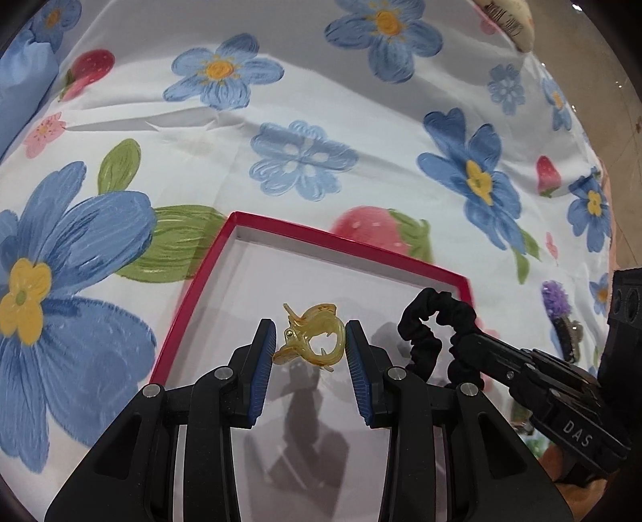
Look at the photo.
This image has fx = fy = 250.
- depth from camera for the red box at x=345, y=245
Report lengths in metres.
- 0.192 m
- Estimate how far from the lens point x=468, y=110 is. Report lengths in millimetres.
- 291 mm
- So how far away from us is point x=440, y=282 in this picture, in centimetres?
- 20.1 cm
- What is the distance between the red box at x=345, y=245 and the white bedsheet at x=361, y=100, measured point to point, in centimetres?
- 22.7 cm
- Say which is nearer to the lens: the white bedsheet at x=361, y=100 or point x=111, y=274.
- point x=111, y=274
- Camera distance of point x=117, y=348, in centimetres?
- 11.6 cm
